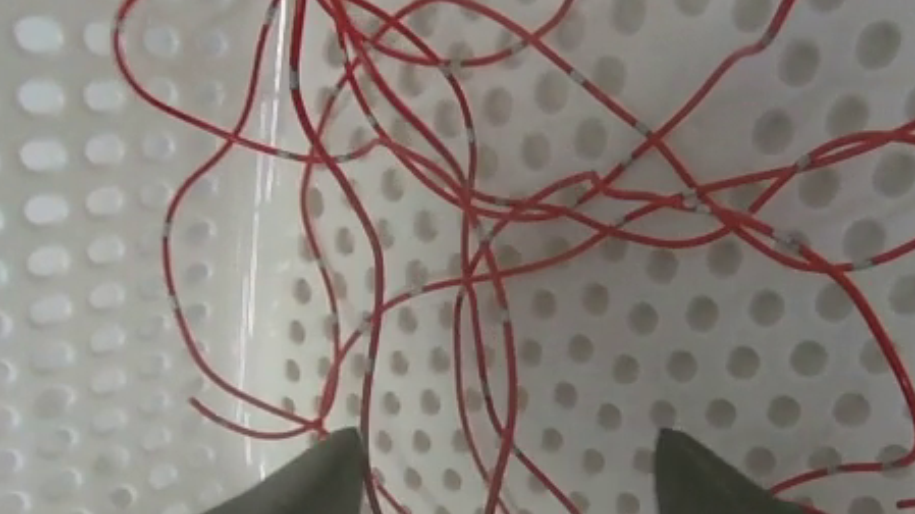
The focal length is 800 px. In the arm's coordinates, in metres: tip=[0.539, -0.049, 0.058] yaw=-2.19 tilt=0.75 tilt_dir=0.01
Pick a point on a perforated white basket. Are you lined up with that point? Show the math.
Perforated white basket: at (31, 441)
Going straight down, the gripper lands at: (576, 403)
Offset right in the image ≈ -0.110 m
Offset up in the image ≈ -0.009 m
Image right, in the arm's axes = (cos(yaw), sin(yaw)) = (cos(-2.19), sin(-2.19)) = (-0.580, -0.814)
Image up, in the arm's axes = (-sin(yaw), cos(yaw)) = (0.814, -0.580)
Move = offset right · image right + offset up · image up = -0.110 · (-0.580, -0.814) + (-0.009) · (0.814, -0.580) = (0.056, 0.095) m
Goal = tip + move = (0.539, -0.049) + (0.056, 0.095) = (0.595, 0.046) m
Distance to move = √(0.056² + 0.095²) = 0.110 m
Lined up (within 0.02 m)? 0.110 ≥ 0.02, so no
